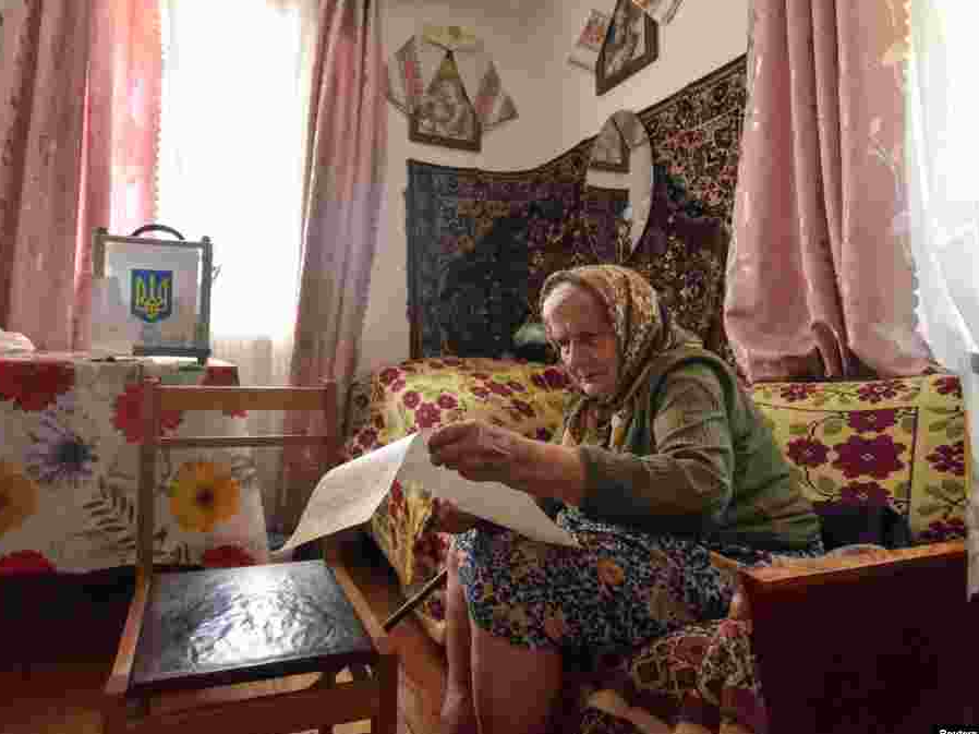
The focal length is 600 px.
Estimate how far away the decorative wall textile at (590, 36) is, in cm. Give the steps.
Opposite edges: (600, 10), (579, 67)
Actual size ≈ 25.8 cm
Size in the image = √((600 − 579)² + (67 − 10)²) = 61 px
Depth = focal length × actual size / size in the image = 600 × 25.8 / 61 = 253.8 cm
